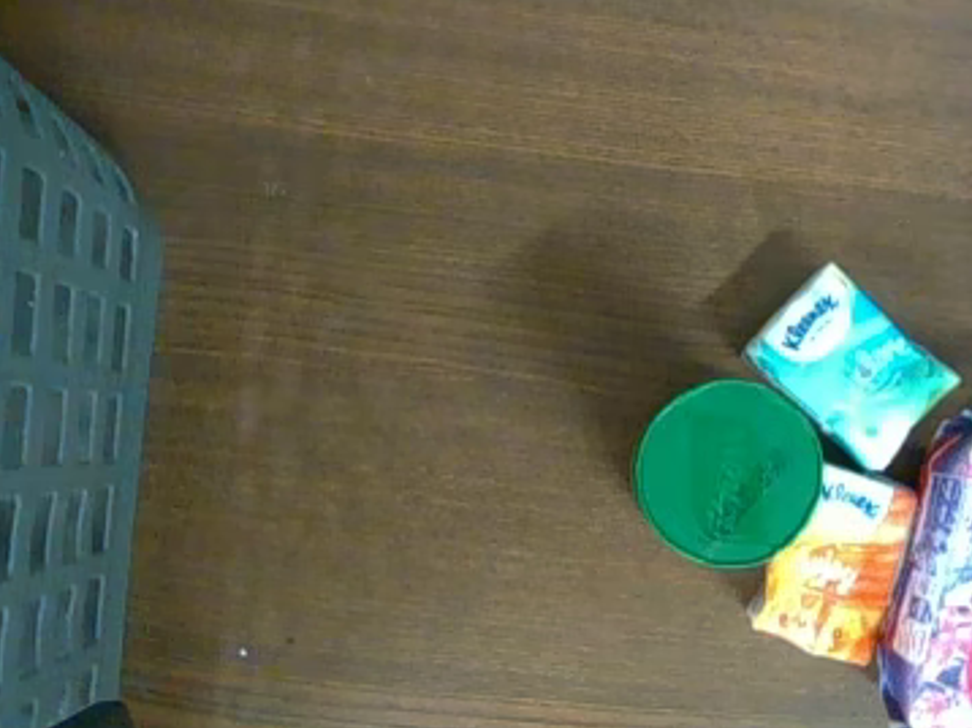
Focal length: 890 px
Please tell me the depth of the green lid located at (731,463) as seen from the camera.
31.0 cm from the camera.
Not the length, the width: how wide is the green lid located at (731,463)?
Close to 6.5 cm.
